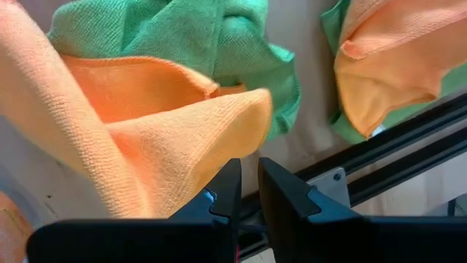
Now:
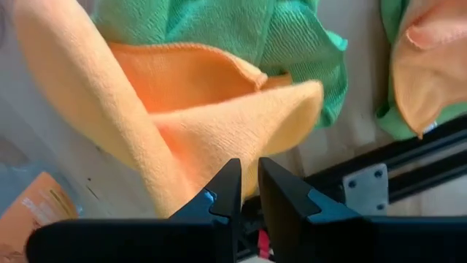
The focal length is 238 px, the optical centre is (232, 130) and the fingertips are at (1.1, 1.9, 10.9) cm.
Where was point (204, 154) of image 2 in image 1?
[155, 157]
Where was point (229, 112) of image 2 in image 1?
[179, 117]
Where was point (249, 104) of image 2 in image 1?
[197, 110]
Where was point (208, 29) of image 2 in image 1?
[161, 44]
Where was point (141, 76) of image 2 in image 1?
[98, 87]
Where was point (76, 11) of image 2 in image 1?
[27, 25]
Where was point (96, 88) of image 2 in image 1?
[47, 97]
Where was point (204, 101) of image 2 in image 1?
[158, 110]
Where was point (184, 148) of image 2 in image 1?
[137, 153]
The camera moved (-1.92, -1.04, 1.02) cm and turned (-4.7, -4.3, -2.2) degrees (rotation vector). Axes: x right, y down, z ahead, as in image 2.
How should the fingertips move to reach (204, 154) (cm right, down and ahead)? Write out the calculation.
Same point in image 1: (155, 157)
Lens distortion: small
Corrected for the turn = (155, 157) rotated by (4.7, 4.3, 2.2) degrees = (174, 134)
Shift in x = 174 − 204 = -30 px
Pixels from centre = 174 − 232 = -58 px
Depth = (focal length × move right − pixels from centre × move ahead) ÷ shift = (238 × (-1.92) − (-58) × 1.02) ÷ (-30) = (-456.96 − (-59.16)) ÷ (-30) = -397.8 ÷ (-30) = 13.3 cm
Right of the camera = (x − centre x) × depth ÷ focal length = (204 − 232) × 13.3 ÷ 238 = -1.6 cm
Down from the camera = (y − centre y) × depth ÷ focal length = (154 − 130) × 13.3 ÷ 238 = 1.3 cm
Offset = (right, down, depth) − fingertips = (-1.6, 1.3, 13.3) − (1.1, 1.9, 10.9) = (-2.7, -0.6, 2.4) cm
Would closing now pinch that exact spot? no
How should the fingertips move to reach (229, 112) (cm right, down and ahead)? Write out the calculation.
Same point in image 1: (179, 117)
Lens distortion: small
Corrected for the turn = (179, 117) rotated by (4.7, 4.3, 2.2) degrees = (198, 96)
Shift in x = 198 − 229 = -31 px
Pixels from centre = 198 − 232 = -34 px
Depth = (focal length × move right − pixels from centre × move ahead) ÷ shift = (238 × (-1.92) − (-34) × 1.02) ÷ (-31) = (-456.96 − (-34.68)) ÷ (-31) = -422.28 ÷ (-31) = 13.6 cm
Right of the camera = (x − centre x) × depth ÷ focal length = (229 − 232) × 13.6 ÷ 238 = -0.2 cm
Down from the camera = (y − centre y) × depth ÷ focal length = (112 − 130) × 13.6 ÷ 238 = -1.0 cm
Offset = (right, down, depth) − fingertips = (-0.2, -1.0, 13.6) − (1.1, 1.9, 10.9) = (-1.3, -2.9, 2.7) cm
Would closing now pinch that exact spot? no
